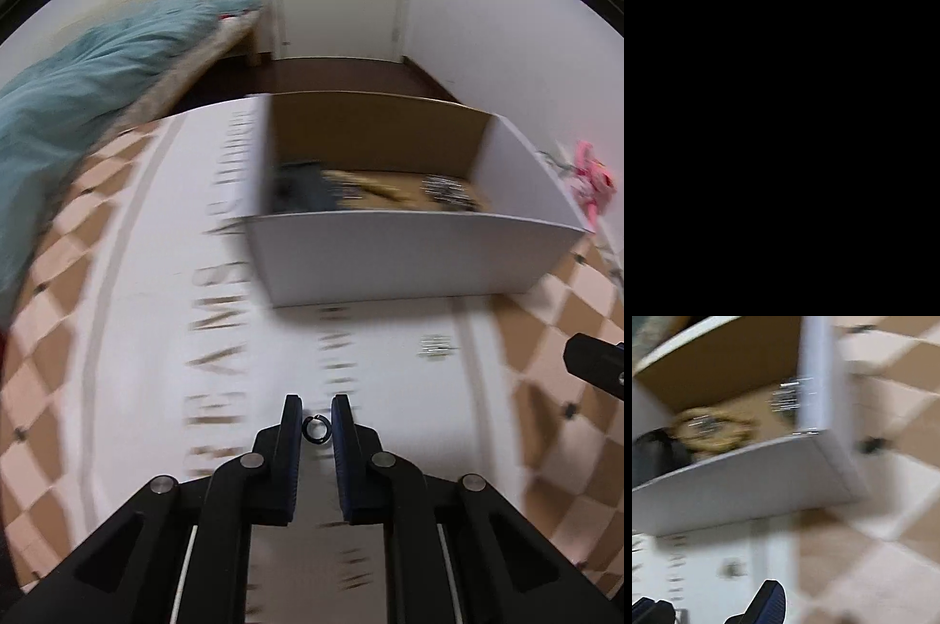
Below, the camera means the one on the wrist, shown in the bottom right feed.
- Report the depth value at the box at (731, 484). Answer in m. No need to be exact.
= 0.16
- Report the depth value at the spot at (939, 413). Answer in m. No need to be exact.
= 0.18
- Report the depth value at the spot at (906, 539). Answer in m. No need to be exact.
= 0.15
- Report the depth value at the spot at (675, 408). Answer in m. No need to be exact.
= 0.28
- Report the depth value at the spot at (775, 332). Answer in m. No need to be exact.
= 0.21
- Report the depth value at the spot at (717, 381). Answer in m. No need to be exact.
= 0.26
